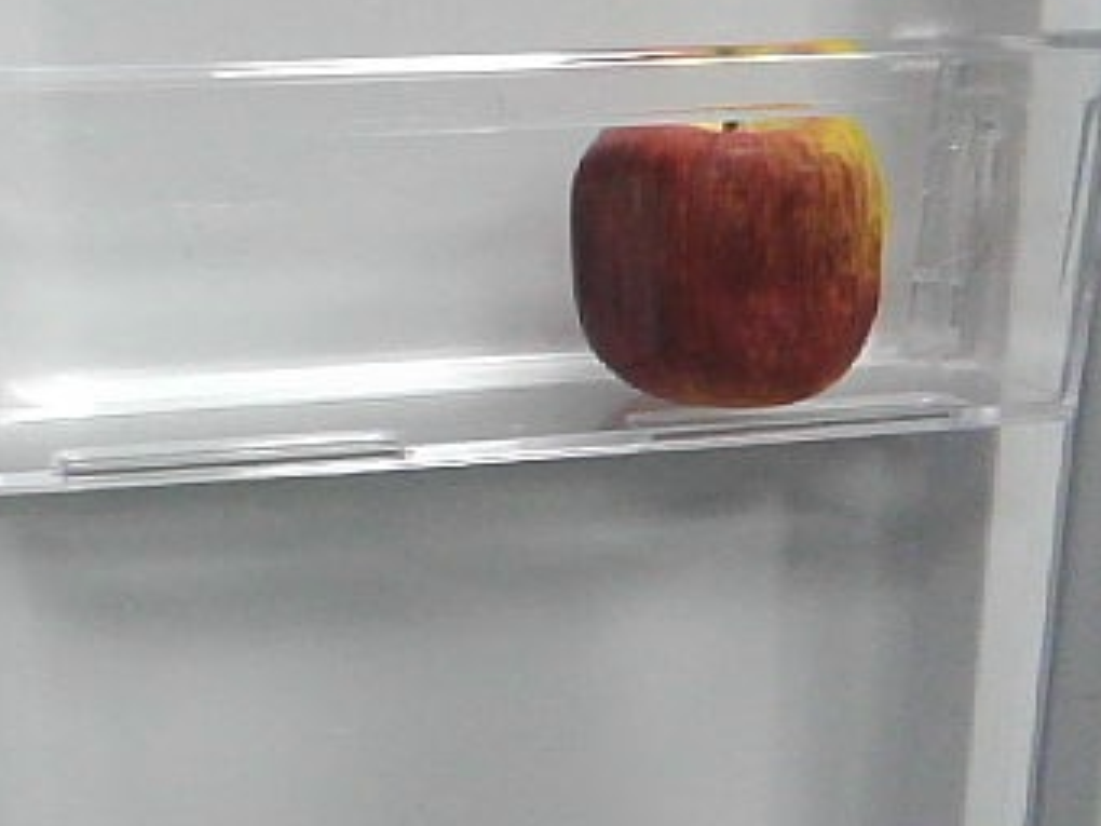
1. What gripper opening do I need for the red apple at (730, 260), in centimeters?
7.2 centimeters.
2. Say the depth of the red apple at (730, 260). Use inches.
14.5 inches.
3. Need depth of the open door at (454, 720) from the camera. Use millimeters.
484 millimeters.
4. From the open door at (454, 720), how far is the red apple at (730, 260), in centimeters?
17.2 centimeters.
